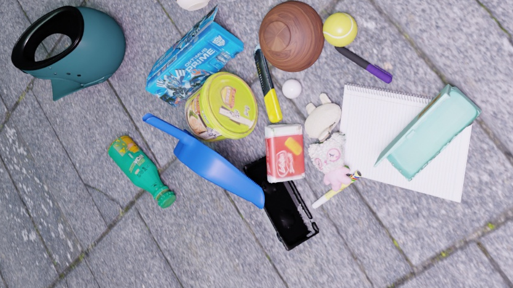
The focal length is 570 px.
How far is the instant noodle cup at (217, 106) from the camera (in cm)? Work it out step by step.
Edges: (185, 106), (257, 106)
Real size parallel to the image plane: about 15.4 cm
Size in pixels = 257 - 185 = 72 px
Depth = focal length * real size / size in pixels = 570 * 15.4 / 72 = 121.9 cm
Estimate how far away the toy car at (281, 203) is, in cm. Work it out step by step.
Edges: (260, 157), (303, 242)
Real size parallel to the image plane: about 19.8 cm
Size in pixels = sqrt((303 - 260)^2 + (242 - 157)^2) = 95 px
Depth = focal length * real size / size in pixels = 570 * 19.8 / 95 = 118.8 cm
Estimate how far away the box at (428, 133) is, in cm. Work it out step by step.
Edges: (375, 166), (455, 86)
Real size parallel to the image plane: about 19.5 cm
Size in pixels = sqrt((455 - 375)^2 + (166 - 86)^2) = 113 px
Depth = focal length * real size / size in pixels = 570 * 19.5 / 113 = 98.4 cm
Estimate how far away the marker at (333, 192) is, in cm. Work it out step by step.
Edges: (311, 206), (359, 171)
Real size parallel to the image plane: about 11.8 cm
Size in pixels = sqrt((359 - 311)^2 + (206 - 171)^2) = 59 px
Depth = focal length * real size / size in pixels = 570 * 11.8 / 59 = 114.0 cm
